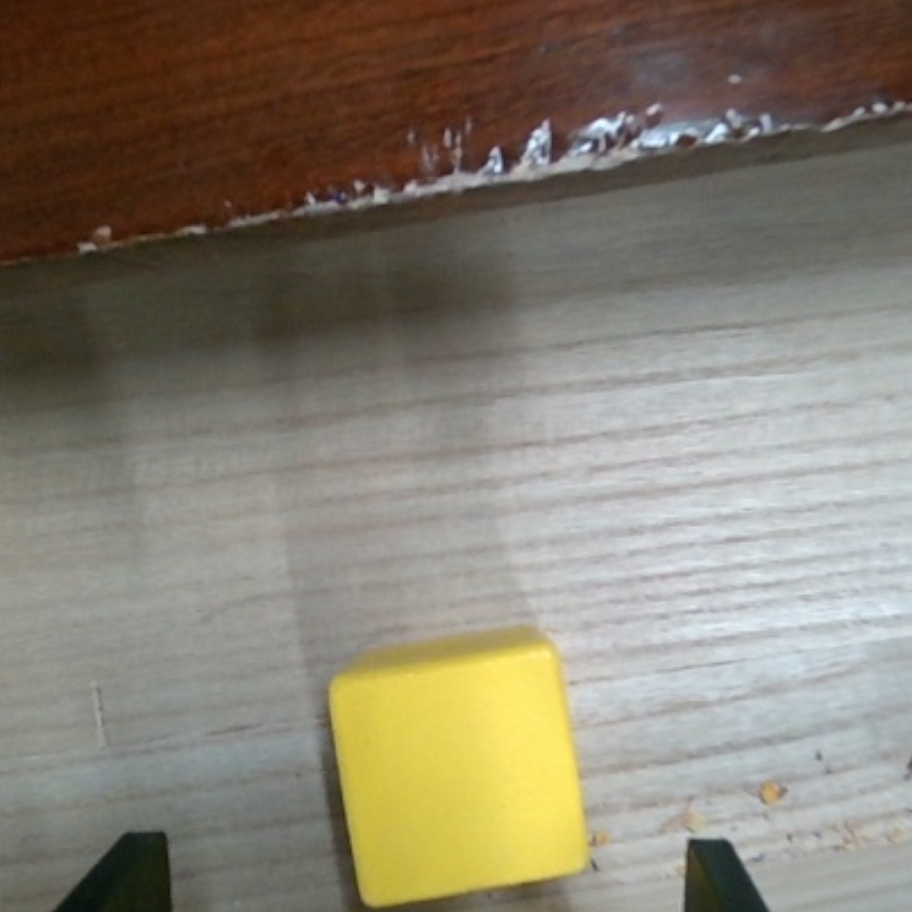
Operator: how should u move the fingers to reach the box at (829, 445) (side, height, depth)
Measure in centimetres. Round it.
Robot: 10 to the right, 8 up, 8 forward
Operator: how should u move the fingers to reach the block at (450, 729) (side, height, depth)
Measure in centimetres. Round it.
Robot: 0 to the right, 2 up, 2 forward
